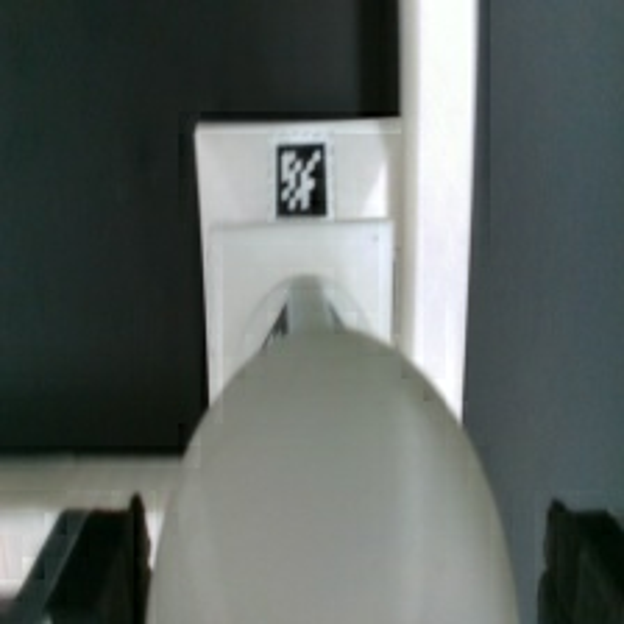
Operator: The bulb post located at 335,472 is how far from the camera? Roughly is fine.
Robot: 3 inches
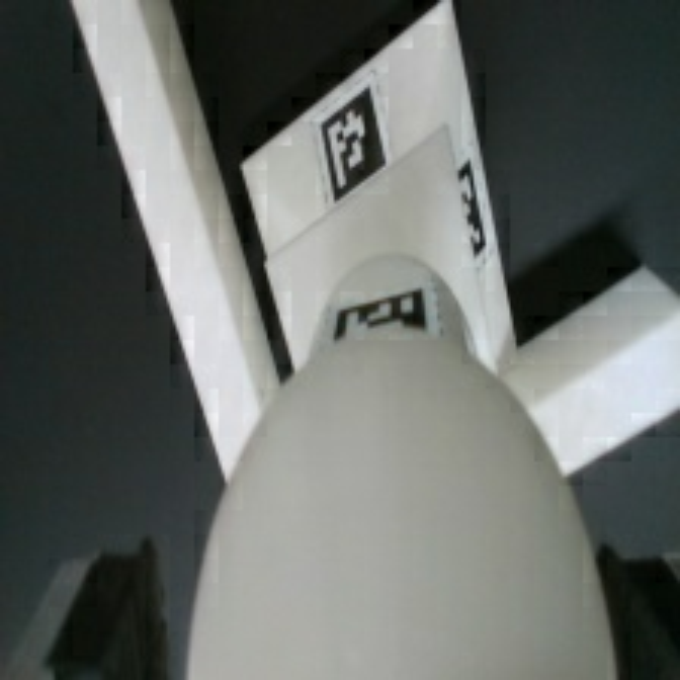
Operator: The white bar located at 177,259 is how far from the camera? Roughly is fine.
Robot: 7 inches
